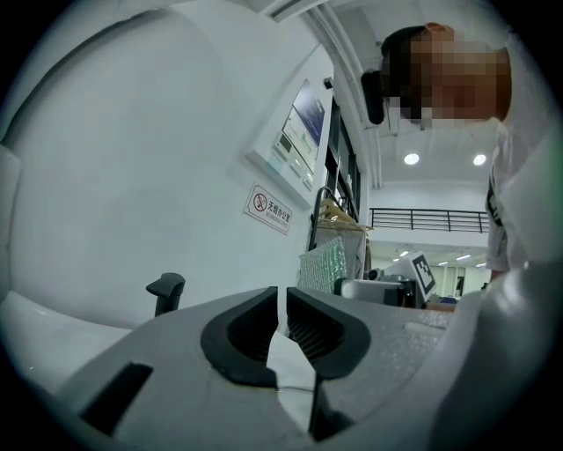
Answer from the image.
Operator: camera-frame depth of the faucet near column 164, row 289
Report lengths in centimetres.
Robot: 12.9 centimetres
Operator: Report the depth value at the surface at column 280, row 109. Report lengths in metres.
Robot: 0.473 metres
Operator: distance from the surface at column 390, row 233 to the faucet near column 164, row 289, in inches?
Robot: 259.7 inches
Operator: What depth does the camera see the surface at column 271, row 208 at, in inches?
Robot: 20.6 inches
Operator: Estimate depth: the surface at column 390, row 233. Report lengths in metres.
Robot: 4.718 metres
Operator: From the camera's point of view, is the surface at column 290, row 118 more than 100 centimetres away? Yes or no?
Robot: no
